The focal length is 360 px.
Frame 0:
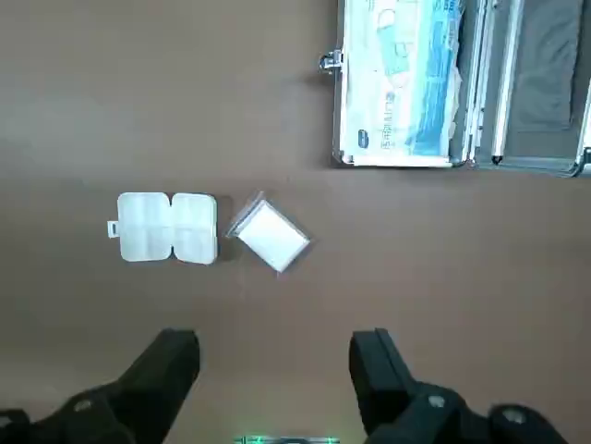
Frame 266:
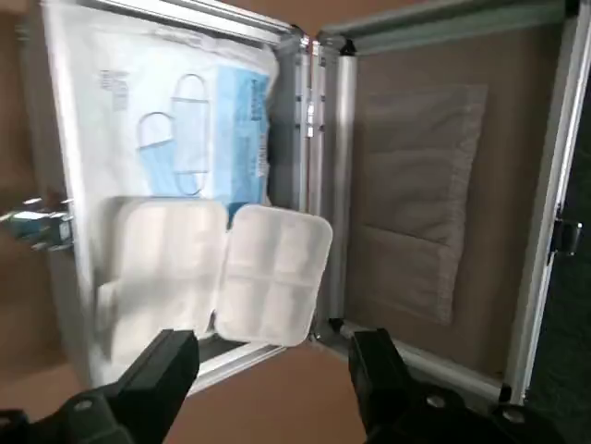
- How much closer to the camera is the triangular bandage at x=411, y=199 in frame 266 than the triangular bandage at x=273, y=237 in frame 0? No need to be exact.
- 307 millimeters
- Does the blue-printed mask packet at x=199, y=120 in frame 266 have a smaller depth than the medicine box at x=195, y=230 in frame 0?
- yes
